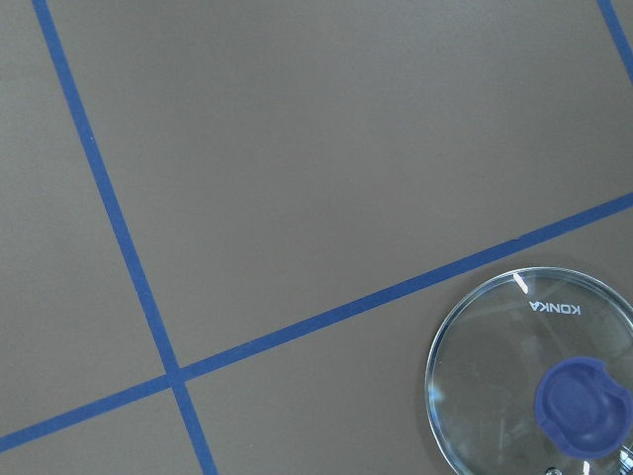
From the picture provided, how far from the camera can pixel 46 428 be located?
1.080 feet

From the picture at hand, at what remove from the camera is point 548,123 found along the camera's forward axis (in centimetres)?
34.8

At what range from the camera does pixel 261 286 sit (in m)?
0.337

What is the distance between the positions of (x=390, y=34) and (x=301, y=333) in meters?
0.236

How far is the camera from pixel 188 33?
13.62 inches

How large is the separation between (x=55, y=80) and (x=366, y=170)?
0.242 meters

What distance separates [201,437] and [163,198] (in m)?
0.176

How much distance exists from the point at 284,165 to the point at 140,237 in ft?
0.387

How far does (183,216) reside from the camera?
338 mm

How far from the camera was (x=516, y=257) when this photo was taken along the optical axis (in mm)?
342

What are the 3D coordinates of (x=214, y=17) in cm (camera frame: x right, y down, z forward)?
(-7.7, -16.8, 34.7)

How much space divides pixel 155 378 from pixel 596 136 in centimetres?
37.5

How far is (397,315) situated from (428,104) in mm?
160

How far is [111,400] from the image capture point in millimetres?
331

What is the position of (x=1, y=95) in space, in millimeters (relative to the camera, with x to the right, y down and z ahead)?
(-235, -108, 341)

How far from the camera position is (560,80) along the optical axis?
0.350 metres

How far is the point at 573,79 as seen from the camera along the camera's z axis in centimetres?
35.0

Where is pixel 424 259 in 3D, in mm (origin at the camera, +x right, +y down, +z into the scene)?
(80, 15, 341)
